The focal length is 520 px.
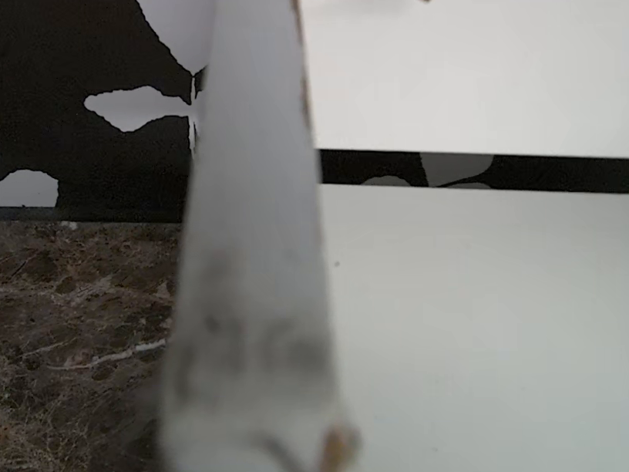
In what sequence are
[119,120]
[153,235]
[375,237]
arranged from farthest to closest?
[153,235]
[119,120]
[375,237]

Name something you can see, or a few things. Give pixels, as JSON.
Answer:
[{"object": "bookshelf", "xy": [250, 284]}]

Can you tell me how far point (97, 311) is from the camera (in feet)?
1.411

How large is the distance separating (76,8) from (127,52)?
0.049 m

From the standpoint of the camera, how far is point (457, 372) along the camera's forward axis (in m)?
0.156

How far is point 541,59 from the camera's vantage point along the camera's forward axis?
0.149 meters

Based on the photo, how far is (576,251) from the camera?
0.626 feet

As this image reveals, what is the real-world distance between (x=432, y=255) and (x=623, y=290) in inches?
2.32

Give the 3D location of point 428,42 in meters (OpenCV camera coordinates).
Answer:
(0.030, -0.050, 0.142)

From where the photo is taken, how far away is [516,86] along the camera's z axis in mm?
156

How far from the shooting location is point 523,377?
0.521 feet

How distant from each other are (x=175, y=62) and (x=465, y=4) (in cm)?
31.6

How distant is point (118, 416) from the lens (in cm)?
38.7

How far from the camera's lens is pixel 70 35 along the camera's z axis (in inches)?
14.60

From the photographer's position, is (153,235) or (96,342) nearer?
(96,342)

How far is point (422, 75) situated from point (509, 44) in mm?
23

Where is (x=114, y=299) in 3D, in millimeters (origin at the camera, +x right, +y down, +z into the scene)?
(-174, 50, 438)

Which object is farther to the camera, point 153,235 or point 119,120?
point 153,235
